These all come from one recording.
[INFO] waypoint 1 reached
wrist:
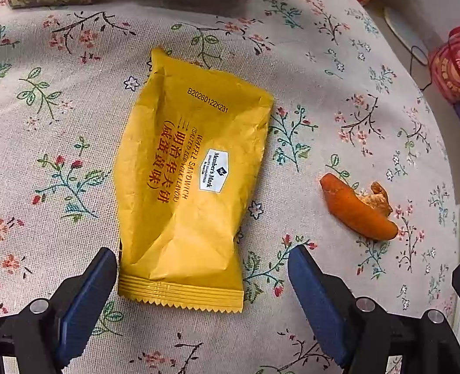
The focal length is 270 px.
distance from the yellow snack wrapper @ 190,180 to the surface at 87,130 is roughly 0.061 m
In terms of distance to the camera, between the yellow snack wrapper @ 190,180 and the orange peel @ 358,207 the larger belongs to the orange peel.
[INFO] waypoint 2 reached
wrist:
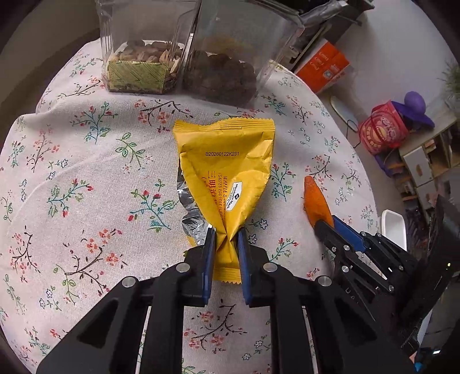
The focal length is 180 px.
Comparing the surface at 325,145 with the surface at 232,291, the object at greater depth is the surface at 325,145.
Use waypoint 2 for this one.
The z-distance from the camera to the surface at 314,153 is 0.198 m.
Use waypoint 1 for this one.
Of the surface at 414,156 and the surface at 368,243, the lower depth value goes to the surface at 368,243.
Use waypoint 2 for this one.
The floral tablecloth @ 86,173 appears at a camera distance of 0.119 m.
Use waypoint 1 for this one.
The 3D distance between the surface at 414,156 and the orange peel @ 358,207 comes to 0.119 m.
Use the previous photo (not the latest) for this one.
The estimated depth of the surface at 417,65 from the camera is 0.781 m.
